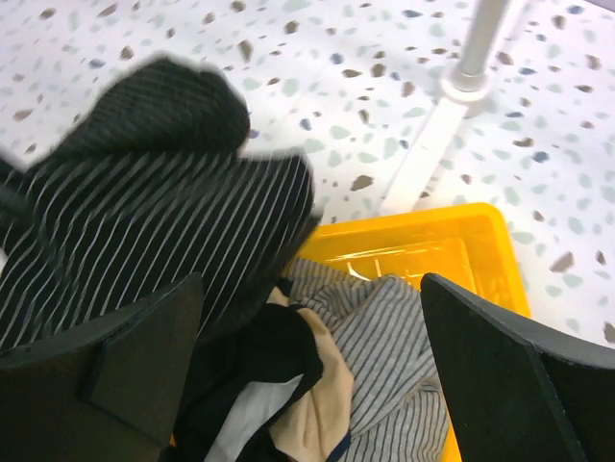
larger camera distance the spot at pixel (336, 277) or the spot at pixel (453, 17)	the spot at pixel (453, 17)
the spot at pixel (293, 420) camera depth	26.8 cm
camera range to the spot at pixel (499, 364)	8.7 cm
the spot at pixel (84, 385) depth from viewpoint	7.3 cm
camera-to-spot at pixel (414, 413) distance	29.2 cm
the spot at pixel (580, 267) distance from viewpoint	35.9 cm
